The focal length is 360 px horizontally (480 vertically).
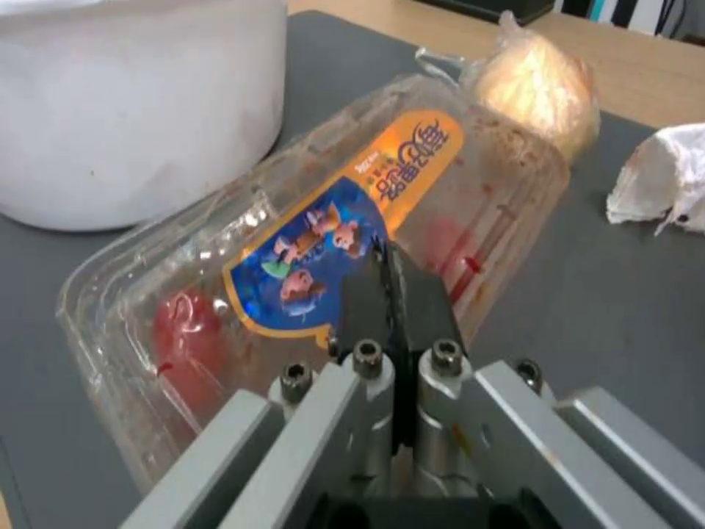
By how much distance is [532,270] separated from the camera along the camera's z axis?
18.1 centimetres

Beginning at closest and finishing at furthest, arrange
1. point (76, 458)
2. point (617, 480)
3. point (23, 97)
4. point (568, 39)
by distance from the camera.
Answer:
point (617, 480) → point (76, 458) → point (23, 97) → point (568, 39)

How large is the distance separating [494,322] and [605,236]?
0.301ft

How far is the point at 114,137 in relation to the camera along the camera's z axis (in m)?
0.164

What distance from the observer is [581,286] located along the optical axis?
174 millimetres

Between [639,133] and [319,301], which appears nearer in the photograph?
[319,301]

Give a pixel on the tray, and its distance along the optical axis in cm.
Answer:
(294, 242), 14.2 cm

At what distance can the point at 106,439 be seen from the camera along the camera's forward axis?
0.125 metres

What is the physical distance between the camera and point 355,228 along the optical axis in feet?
0.480

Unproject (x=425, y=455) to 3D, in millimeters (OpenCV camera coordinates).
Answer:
(19, 38, 92)

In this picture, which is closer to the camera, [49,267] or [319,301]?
[319,301]

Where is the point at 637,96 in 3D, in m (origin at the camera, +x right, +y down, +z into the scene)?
(0.263, -0.114, 0.327)

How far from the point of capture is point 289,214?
0.147 metres

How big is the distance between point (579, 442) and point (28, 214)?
0.246 metres

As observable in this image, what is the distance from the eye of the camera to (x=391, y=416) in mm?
87

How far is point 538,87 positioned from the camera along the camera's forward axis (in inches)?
8.44

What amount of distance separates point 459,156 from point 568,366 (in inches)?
3.33

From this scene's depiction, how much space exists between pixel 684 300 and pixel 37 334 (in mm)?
295
